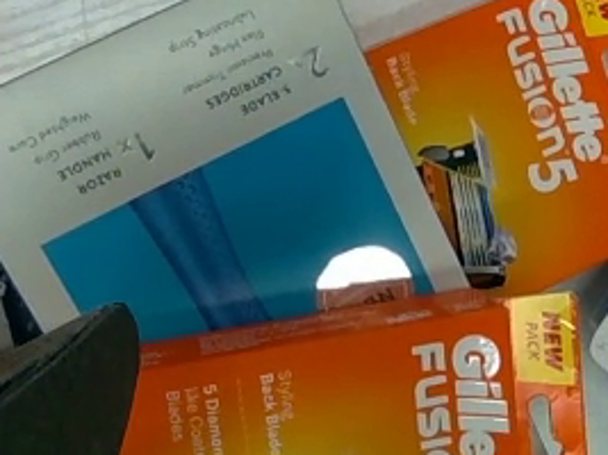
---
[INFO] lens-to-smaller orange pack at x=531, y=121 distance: 29.8 cm.
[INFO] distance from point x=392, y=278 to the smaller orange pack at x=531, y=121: 8.3 cm.
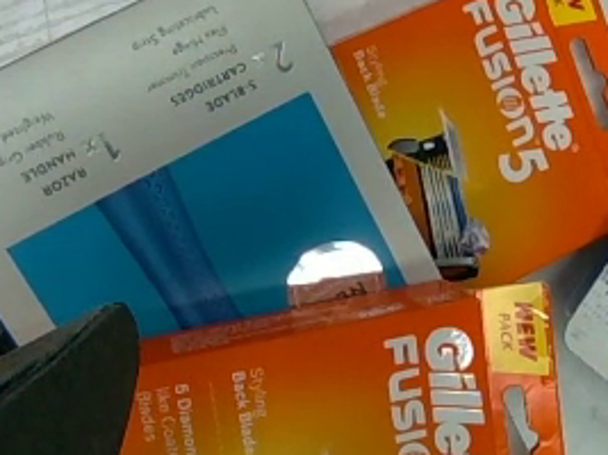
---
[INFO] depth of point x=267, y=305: 25.5 cm.
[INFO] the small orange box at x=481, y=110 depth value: 29.7 cm.
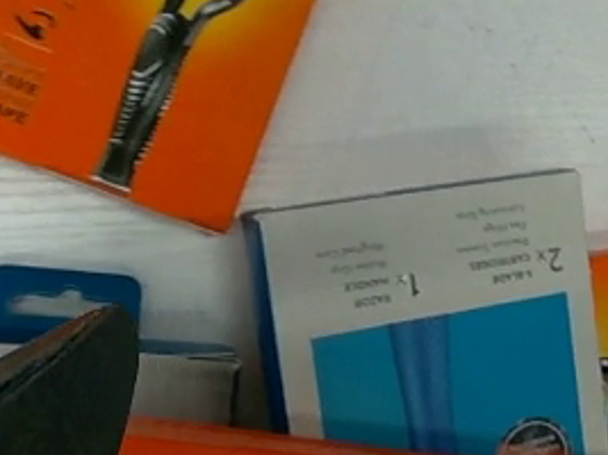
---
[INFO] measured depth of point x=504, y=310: 29.1 cm.
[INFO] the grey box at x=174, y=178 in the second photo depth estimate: 24.5 cm.
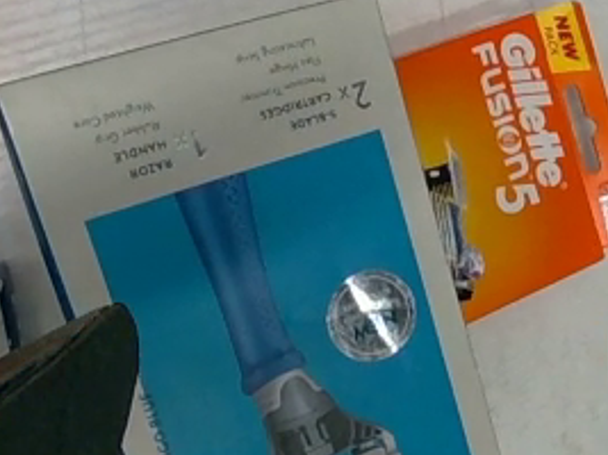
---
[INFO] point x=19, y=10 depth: 29.8 cm.
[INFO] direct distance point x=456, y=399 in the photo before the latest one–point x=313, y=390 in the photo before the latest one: 4.8 cm.
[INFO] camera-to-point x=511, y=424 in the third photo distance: 29.3 cm.
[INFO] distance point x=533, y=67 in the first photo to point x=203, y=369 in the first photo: 15.2 cm.
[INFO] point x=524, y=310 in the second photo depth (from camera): 25.1 cm.
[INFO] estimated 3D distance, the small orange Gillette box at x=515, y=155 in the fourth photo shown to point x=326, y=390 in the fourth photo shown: 11.6 cm.
